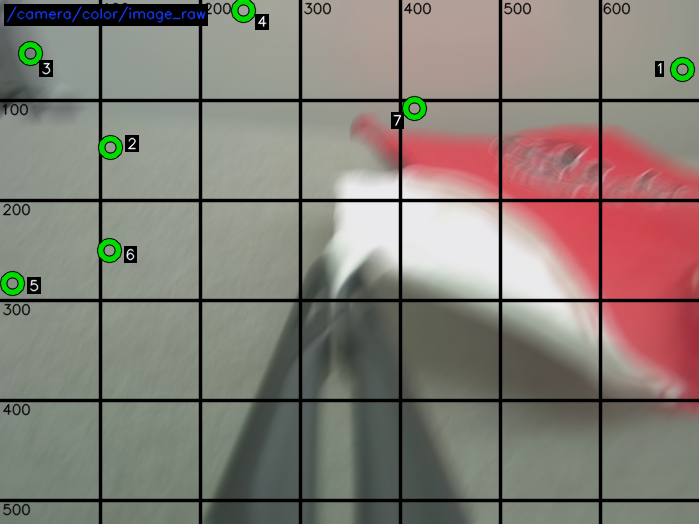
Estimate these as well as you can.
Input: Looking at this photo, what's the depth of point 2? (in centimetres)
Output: 24.3
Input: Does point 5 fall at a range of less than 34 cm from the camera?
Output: Yes
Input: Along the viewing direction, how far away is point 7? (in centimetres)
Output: 53.8
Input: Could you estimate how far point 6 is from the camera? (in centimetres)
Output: 18.3
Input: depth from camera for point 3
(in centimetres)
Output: 43.2
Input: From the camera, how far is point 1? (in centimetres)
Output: 52.0
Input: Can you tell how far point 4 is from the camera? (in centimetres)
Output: 42.0
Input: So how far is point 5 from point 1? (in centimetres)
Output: 77.4
